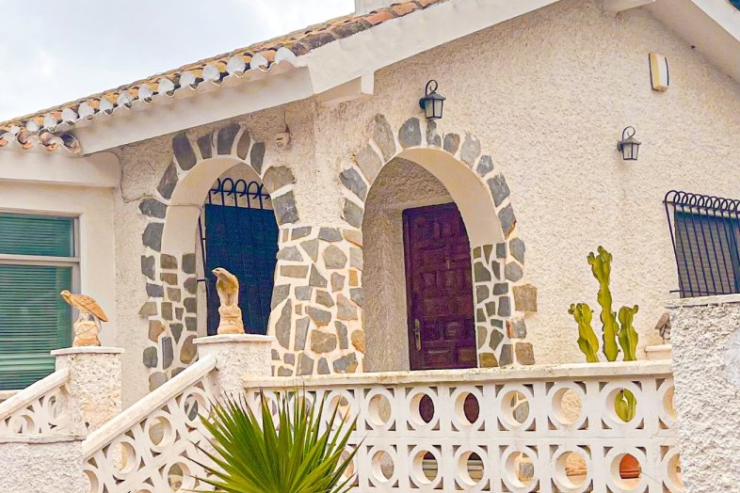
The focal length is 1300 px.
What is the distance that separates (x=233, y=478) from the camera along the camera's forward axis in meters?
6.16

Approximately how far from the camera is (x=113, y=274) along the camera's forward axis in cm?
1160

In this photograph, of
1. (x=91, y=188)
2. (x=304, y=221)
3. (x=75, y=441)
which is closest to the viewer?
(x=75, y=441)

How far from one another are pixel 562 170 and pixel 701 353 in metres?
6.17

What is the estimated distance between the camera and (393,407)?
6753mm

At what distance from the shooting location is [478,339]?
10.9 metres

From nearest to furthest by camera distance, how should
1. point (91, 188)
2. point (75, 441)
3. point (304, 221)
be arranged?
point (75, 441), point (304, 221), point (91, 188)

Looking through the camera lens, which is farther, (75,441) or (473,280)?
(473,280)

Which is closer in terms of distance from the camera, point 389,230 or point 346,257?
point 346,257

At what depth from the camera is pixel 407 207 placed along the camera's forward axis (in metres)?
12.1

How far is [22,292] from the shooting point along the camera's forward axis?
36.8 ft

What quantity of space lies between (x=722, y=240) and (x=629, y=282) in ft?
5.88

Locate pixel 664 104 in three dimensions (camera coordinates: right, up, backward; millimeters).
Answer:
(2788, 1356, -12594)

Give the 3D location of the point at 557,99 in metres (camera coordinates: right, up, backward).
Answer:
(1.62, 1.28, -11.42)

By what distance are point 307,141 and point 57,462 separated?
12.1 feet

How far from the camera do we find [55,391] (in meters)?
8.76

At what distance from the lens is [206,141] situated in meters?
10.6

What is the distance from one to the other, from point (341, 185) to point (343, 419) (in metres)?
3.09

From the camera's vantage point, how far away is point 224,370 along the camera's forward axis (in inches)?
304

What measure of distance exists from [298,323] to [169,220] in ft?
7.57

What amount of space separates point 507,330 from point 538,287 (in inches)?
18.5

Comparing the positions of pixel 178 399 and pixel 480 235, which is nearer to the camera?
pixel 178 399

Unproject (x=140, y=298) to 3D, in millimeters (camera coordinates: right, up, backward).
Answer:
(-2011, -458, -11307)
